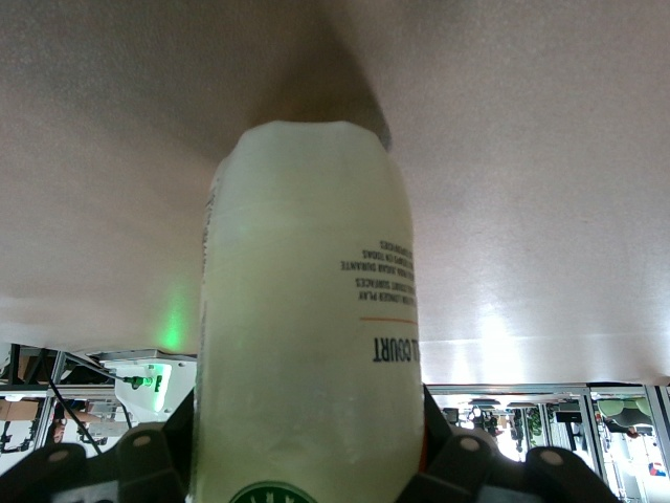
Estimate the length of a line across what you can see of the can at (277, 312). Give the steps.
Physical size ≈ 6.3 cm
Endpoints: (202, 312), (416, 312)
Size in the image = 416 - 202 = 214 px
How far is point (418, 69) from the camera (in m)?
0.123
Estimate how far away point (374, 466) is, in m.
0.100
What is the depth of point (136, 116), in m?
0.144
